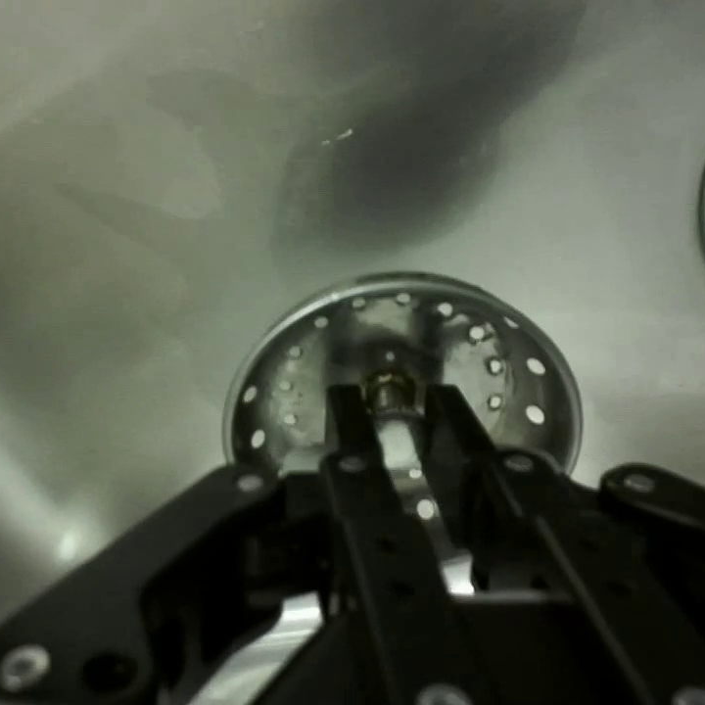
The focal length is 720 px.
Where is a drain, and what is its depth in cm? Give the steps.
Location: (400, 331)
Opposite edges: (240, 371), (569, 372)
Apparent size = √((569 - 240)² + (372 - 371)²) = 329 px
Real size ≈ 7.5 cm
Depth = focal length × real size / apparent size = 720 × 7.5 / 329 = 16.4 cm
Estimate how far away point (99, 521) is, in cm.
32.5
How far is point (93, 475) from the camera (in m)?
0.310
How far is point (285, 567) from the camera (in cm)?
12.2
